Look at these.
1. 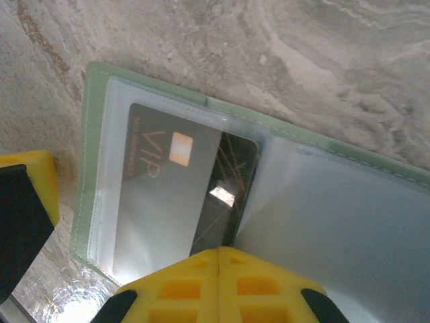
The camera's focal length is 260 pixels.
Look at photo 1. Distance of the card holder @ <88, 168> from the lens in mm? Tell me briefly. Maybe 133 mm.
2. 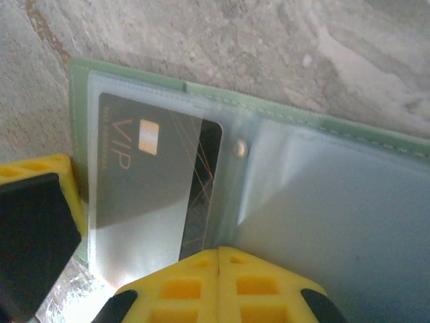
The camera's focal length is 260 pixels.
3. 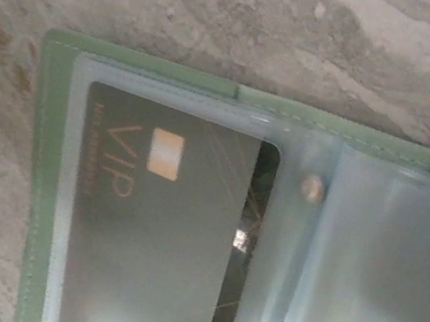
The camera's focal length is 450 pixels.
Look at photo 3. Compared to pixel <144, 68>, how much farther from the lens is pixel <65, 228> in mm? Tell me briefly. About 25 mm further away.
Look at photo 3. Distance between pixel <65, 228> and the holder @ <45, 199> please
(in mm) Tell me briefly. About 12 mm.
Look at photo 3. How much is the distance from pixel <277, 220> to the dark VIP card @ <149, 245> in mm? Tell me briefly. Approximately 41 mm.
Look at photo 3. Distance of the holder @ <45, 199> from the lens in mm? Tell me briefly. Roughly 145 mm.
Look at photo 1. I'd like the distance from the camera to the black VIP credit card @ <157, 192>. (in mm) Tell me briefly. Estimated at 114 mm.
